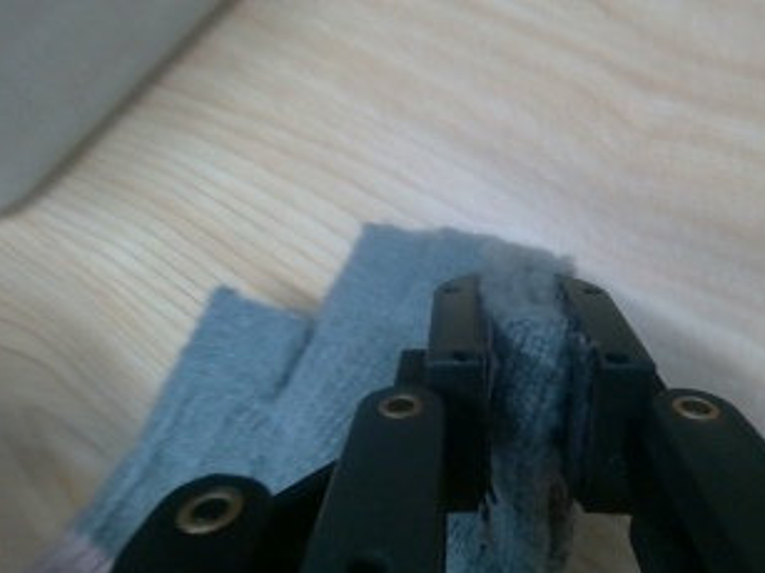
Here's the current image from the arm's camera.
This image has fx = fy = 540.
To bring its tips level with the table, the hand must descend 0.033m.
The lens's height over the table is 0.139m.
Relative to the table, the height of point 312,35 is 0.000m.
